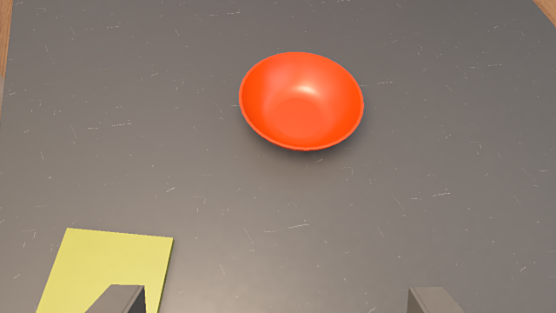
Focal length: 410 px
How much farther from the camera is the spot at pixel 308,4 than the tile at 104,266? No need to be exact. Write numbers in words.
Two hundred forty-four millimetres.
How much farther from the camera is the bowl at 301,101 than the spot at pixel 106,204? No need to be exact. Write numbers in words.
Ninety millimetres.
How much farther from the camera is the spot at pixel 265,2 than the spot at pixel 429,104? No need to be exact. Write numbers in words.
Eighty-seven millimetres.
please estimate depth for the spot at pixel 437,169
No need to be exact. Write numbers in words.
Five hundred one millimetres.
